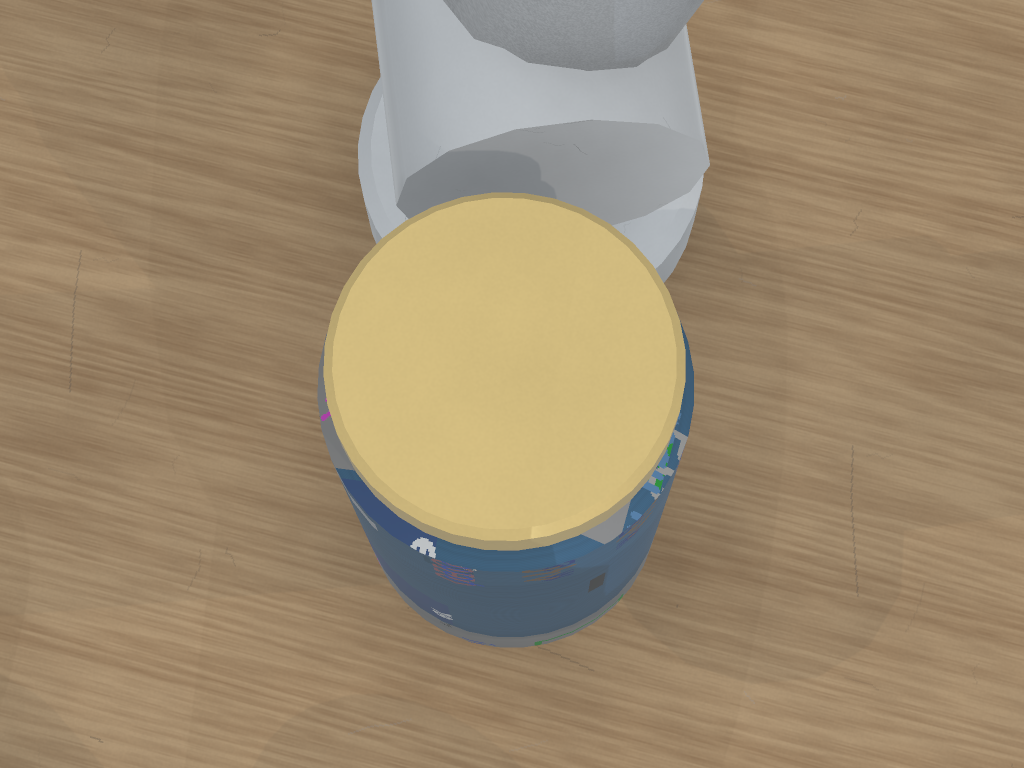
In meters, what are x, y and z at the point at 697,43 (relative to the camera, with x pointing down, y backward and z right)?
(-0.103, -0.568, 0.056)

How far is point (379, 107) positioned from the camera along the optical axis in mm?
526

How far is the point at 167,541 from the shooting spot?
530 mm

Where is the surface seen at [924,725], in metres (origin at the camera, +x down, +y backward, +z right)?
(0.094, -0.514, 0.113)

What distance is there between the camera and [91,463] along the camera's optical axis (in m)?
0.54

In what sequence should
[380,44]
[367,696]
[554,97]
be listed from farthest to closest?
[367,696]
[380,44]
[554,97]

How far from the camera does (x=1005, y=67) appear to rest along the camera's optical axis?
56.5cm

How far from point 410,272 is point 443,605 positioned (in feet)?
0.35

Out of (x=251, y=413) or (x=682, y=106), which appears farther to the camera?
(x=251, y=413)

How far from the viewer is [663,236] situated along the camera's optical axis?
0.52 metres

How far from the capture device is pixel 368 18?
0.57m

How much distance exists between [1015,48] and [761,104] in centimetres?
7.9

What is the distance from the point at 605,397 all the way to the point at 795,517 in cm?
16.2

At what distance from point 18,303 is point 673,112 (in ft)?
0.74

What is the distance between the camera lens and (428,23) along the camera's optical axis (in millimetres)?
423

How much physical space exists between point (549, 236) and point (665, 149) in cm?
5.1

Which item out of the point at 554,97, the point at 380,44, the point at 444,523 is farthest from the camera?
the point at 380,44

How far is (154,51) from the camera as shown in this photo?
570 mm

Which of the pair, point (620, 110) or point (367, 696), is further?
point (367, 696)

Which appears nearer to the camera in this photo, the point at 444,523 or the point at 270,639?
the point at 444,523

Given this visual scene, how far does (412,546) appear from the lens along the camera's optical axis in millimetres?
396

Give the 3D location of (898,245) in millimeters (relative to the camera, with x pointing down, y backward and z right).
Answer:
(-41, -551, 113)

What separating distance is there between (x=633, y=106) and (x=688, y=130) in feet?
0.06
